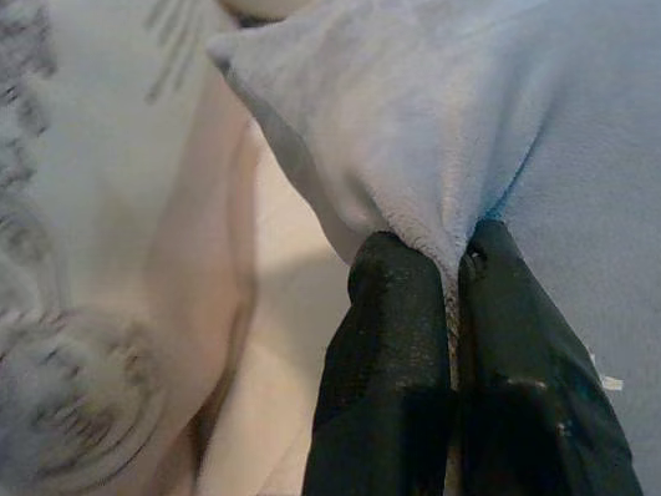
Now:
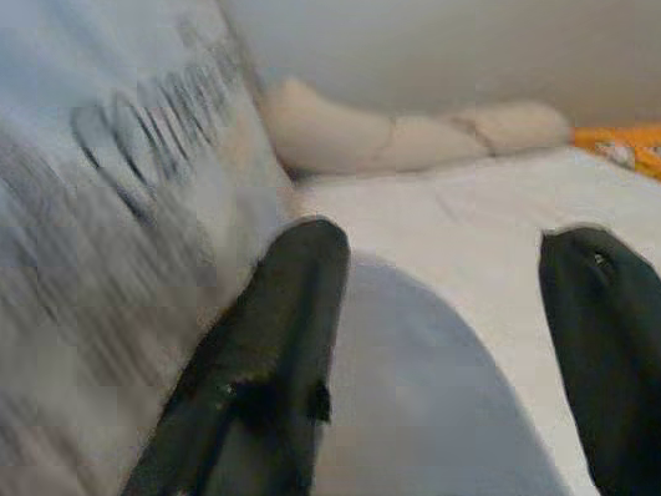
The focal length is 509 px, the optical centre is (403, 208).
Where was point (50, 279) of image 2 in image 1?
out of view
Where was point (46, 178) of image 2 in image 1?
out of view
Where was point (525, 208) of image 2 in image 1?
hidden
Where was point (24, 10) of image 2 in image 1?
out of view
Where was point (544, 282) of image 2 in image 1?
on the gripper
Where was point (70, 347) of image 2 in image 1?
out of view
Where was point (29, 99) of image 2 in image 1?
out of view
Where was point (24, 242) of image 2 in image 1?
out of view
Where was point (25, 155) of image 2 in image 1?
out of view
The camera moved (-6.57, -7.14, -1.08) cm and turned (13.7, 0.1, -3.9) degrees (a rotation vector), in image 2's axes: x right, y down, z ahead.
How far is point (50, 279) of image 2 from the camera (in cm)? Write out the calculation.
In image 1: out of view, so can't triangulate
Depth by eye ≈ 14.4 cm
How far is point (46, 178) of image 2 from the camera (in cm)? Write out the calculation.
In image 1: out of view, so can't triangulate
Depth by eye ≈ 15.9 cm
